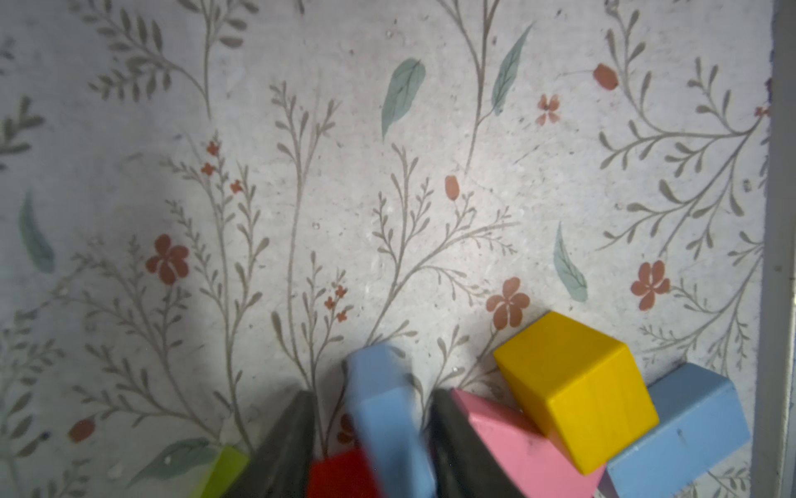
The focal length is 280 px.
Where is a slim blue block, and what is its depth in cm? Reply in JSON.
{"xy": [410, 460], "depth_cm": 8.1}
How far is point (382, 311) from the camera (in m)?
0.098
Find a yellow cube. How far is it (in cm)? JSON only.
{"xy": [570, 372], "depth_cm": 8.9}
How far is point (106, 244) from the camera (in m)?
0.087
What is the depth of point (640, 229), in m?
0.110
